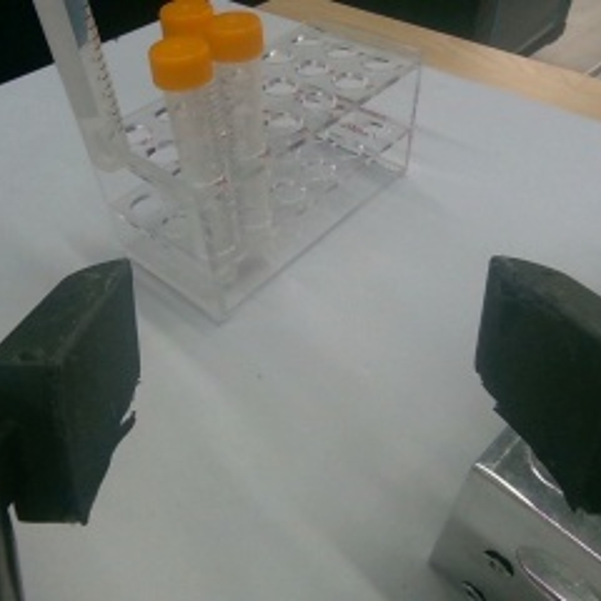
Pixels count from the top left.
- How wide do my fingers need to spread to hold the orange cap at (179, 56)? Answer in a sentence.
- The true width of the orange cap at (179, 56) is 1.9 cm.
